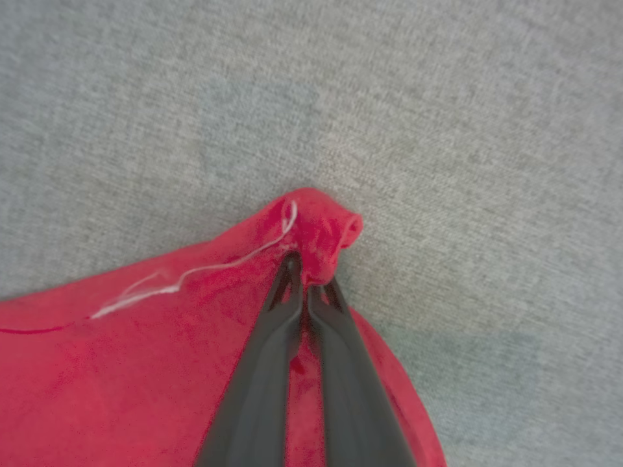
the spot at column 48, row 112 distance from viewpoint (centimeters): 8.5
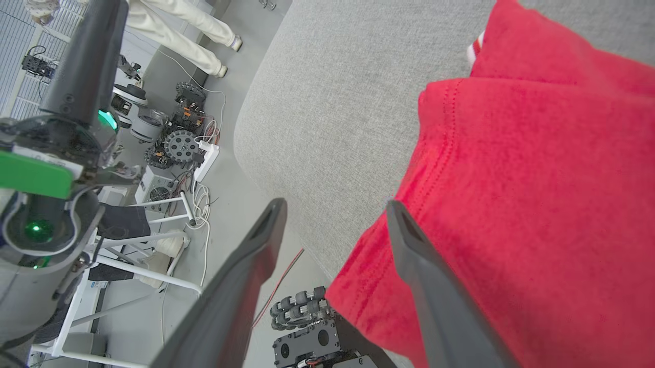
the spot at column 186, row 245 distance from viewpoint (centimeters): 173.7
